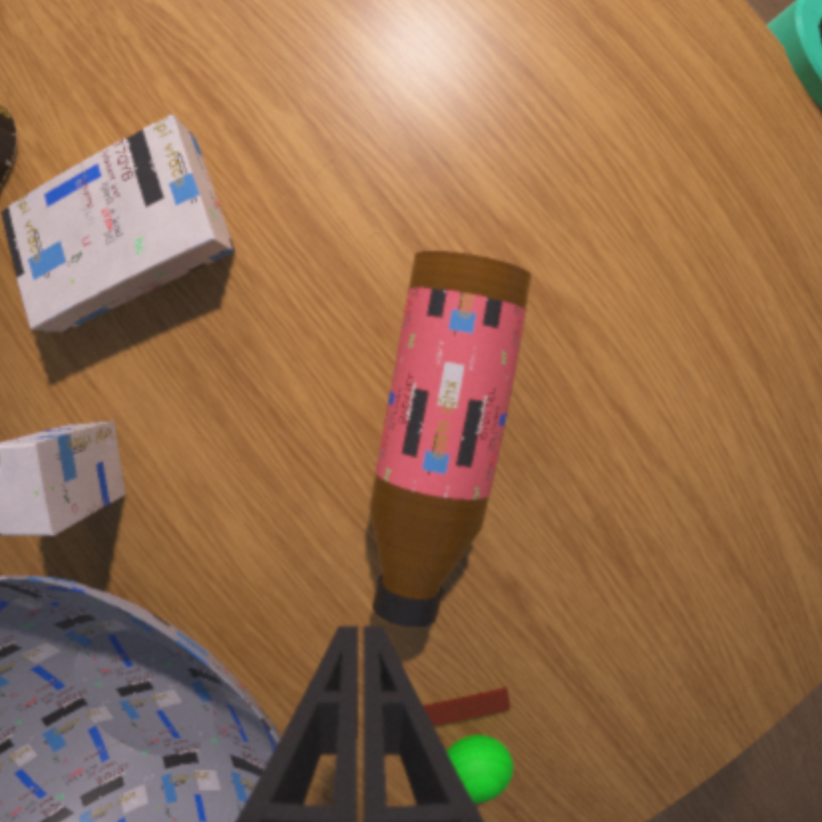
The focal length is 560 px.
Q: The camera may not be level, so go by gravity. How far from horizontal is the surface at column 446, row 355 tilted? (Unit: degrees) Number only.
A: 16
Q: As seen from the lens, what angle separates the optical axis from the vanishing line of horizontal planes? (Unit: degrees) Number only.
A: 83
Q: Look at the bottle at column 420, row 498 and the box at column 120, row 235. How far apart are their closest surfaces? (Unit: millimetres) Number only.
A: 82
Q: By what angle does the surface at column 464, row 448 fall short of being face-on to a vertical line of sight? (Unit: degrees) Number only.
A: 16
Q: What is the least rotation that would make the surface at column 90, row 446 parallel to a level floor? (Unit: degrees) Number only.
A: 90
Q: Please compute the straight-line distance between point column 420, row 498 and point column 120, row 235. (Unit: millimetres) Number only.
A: 168
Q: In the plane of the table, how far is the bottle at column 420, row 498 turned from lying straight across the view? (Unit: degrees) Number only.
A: 80
